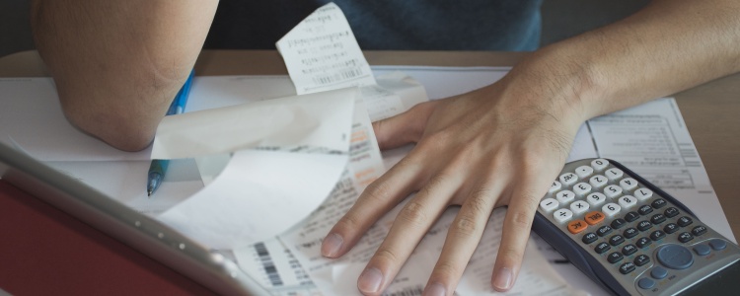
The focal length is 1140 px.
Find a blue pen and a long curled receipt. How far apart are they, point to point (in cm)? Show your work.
Blue pen: at (164, 163), depth ≈ 93.7 cm
Long curled receipt: at (259, 165), depth ≈ 77.7 cm
Offset across the image ≈ 9.3 cm
Depth offset = 93.7 - 77.7 = 16.0 cm
Straight-line distance = sqrt(offset across the image^2 + depth offset^2) = sqrt(9.3^2 + 16.0^2) = 18.5 cm
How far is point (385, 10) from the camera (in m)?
1.220
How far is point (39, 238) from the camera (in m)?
0.818
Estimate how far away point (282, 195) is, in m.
0.791
